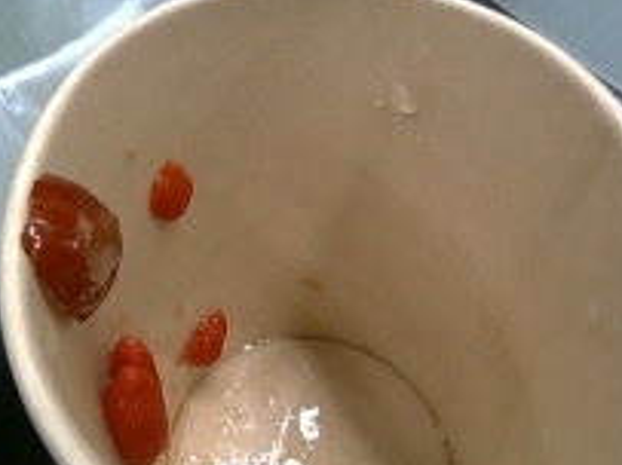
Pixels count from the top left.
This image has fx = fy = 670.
- How far away does the spot at x=252, y=22 sit from the point where this was shot, in mm? Answer in a sentence.
- The depth is 104 mm.
- Please tell me the depth of the spot at x=252, y=307 as seen from the camera. Report lengths in mm. Tell me briefly.
- Close to 167 mm.
- Could you tell me how far apart the spot at x=219, y=353 and the spot at x=219, y=38 really are, in mm? Tell me briefly.
- Approximately 90 mm.
- Estimate, in the real 3D scene, the distance from the spot at x=553, y=123 to the spot at x=78, y=117. Report lengths in mm. Answer in a sentence.
- They're about 65 mm apart.
- Please tell me the depth of the spot at x=565, y=341 as seen from the camera. Report lengths in mm. Answer in a sentence.
- The camera is 98 mm from the spot at x=565, y=341.
- I want to know how far the spot at x=553, y=123 is from the camera. Report lengths in mm. Tell me briefly.
- 96 mm or so.
- Along the viewing direction, how far away is the spot at x=219, y=38, in mm? Tell me briefly.
- 101 mm from the camera.
